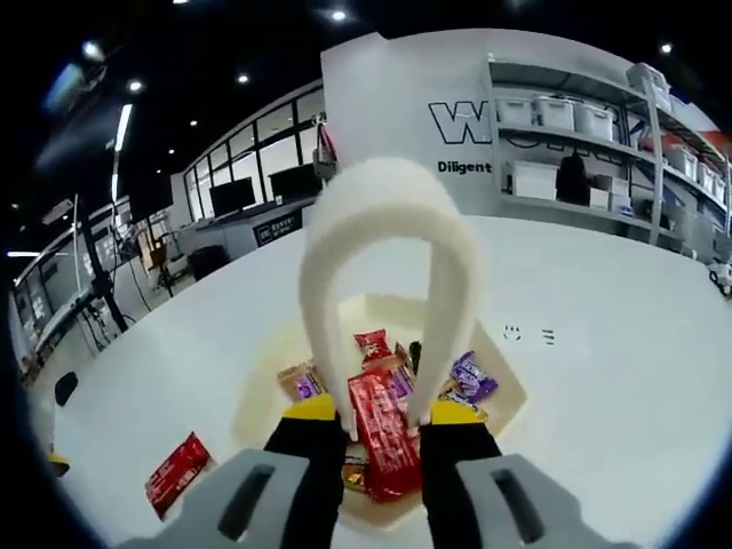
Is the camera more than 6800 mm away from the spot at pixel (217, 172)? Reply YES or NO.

NO.

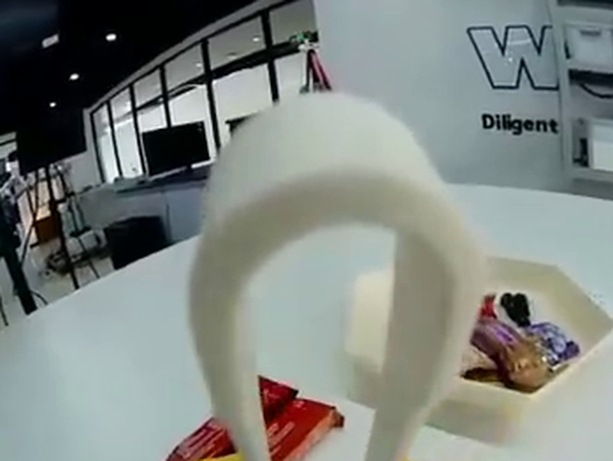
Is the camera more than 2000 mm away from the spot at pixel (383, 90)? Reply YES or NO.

YES.

